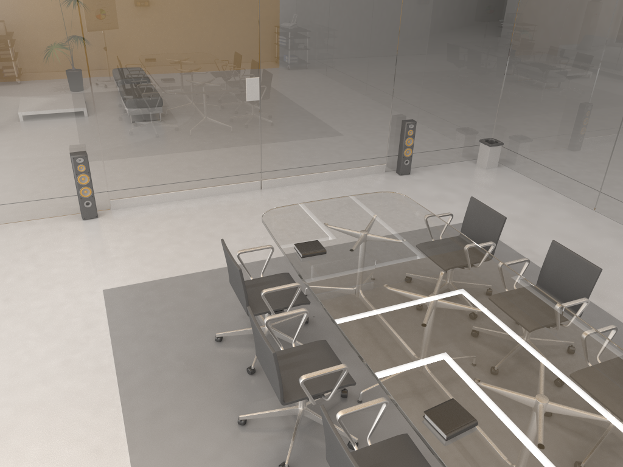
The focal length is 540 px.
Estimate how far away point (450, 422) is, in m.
2.413
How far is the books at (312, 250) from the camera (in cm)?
374.6
